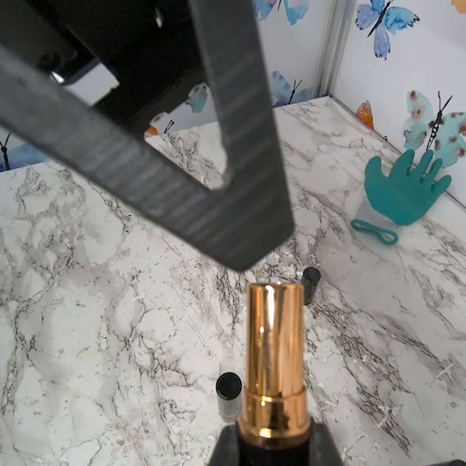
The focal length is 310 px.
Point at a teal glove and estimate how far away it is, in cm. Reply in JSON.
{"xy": [400, 197], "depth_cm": 48.0}
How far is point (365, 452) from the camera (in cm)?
28.6
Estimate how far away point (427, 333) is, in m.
0.364
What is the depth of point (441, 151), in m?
0.539
